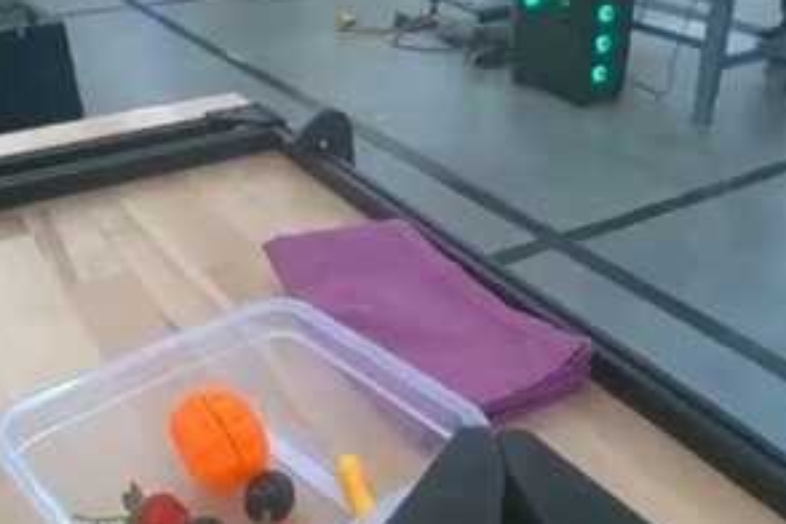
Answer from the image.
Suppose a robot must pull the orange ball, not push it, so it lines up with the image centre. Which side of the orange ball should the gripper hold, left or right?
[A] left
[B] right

[B]

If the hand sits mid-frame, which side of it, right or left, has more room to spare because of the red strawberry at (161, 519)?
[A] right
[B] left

[A]

